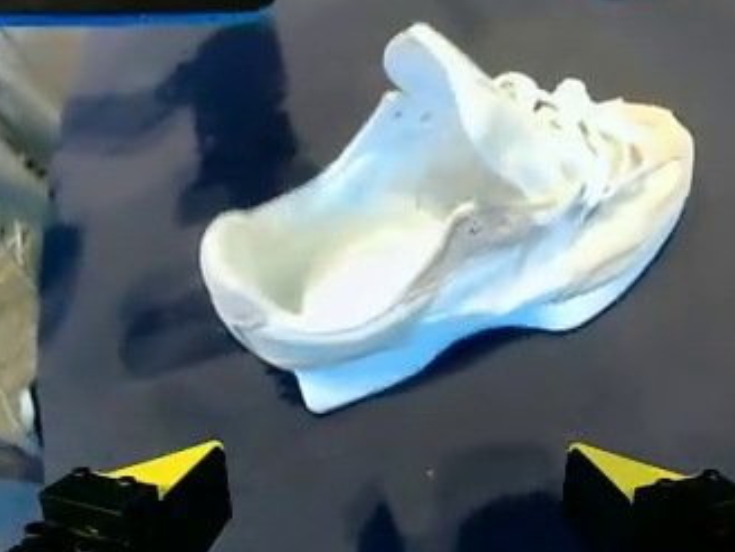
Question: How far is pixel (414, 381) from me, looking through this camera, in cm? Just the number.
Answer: 26.5

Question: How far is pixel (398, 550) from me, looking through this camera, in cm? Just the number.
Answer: 22.5

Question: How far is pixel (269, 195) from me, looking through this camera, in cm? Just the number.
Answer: 35.8

